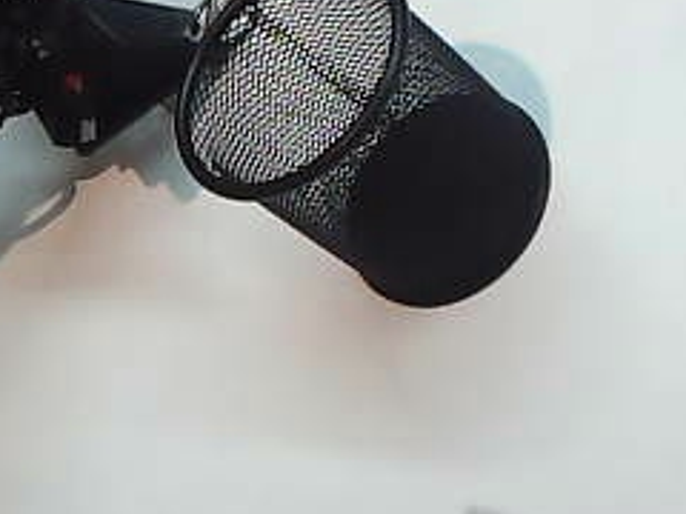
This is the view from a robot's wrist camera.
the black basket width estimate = 77mm
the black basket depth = 457mm
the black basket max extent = 127mm
